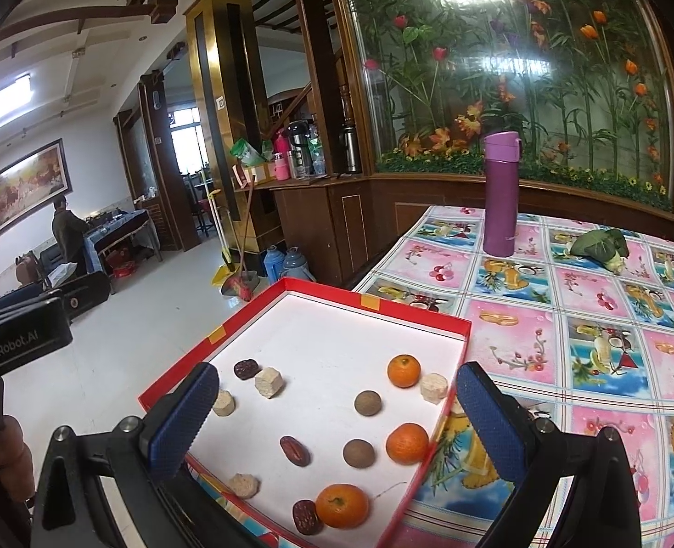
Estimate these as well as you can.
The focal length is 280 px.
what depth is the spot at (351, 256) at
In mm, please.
1710mm
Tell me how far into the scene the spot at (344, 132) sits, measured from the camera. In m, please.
1.527m
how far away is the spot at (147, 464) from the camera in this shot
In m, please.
0.051m
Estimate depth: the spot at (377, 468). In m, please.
0.181m
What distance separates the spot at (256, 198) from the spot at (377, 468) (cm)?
211.4cm
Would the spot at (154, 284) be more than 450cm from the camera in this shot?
no
